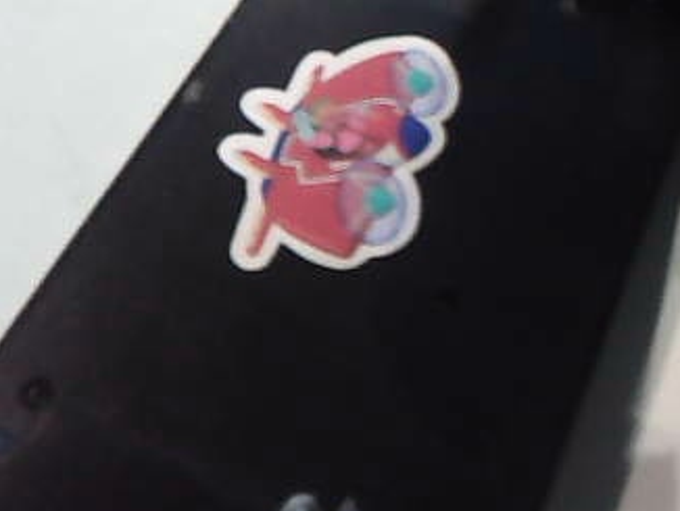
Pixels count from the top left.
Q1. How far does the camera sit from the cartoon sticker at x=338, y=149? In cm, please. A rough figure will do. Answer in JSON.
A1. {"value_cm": 15}

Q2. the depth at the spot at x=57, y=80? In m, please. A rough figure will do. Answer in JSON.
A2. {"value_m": 0.18}

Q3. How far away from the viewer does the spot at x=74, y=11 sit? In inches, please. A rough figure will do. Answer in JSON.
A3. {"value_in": 7}

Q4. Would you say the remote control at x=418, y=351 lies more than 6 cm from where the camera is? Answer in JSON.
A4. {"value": true}

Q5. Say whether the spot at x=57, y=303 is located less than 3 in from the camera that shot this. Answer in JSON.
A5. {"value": false}

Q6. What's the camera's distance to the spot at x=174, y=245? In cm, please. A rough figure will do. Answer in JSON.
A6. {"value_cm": 15}

